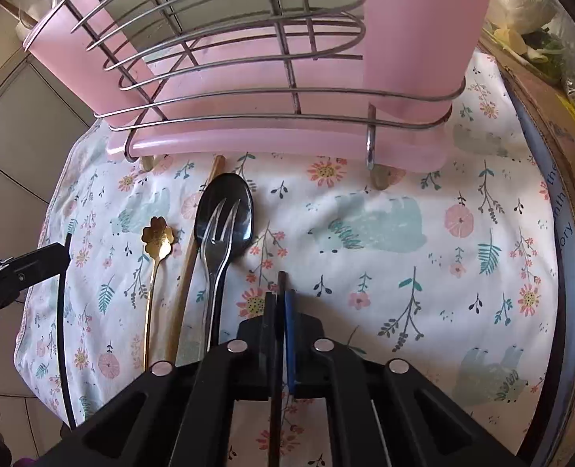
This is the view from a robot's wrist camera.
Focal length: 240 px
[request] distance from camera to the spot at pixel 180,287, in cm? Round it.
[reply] Looks like 13 cm.
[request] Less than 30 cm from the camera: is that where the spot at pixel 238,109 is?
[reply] Yes
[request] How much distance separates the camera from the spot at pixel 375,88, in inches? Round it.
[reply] Approximately 4 in.
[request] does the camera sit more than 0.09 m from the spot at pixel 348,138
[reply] Yes
